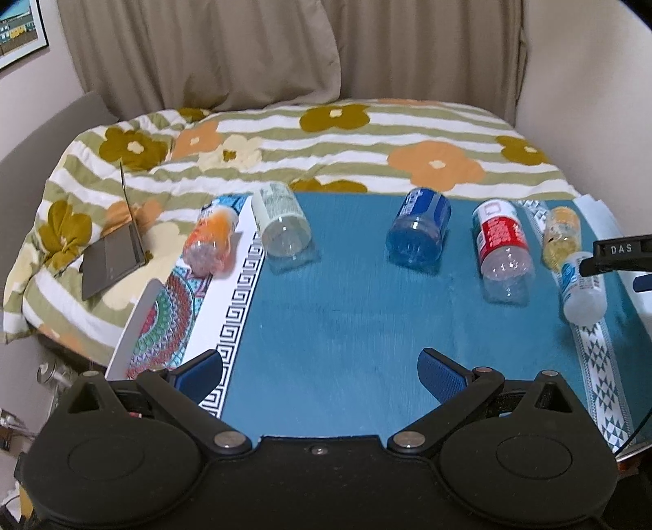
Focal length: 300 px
Prompt: camera to point (239, 414) distance pls
[cm]
Response: about 26.6 centimetres

Prompt: depth of point (118, 153)
[cm]
Response: about 94.1 centimetres

Prompt: Tell me how much more distant point (359, 253) is than point (160, 331). [cm]
Response: about 5.2 centimetres

Prompt: As seen in the photo, which lies farther from the camera: point (556, 342) or point (211, 290)?
Response: point (211, 290)

Prompt: distance camera point (192, 251)
[cm]
Response: about 34.3 centimetres

Prompt: distance point (160, 331) and point (359, 253)
[cm]
Response: about 26.1 centimetres

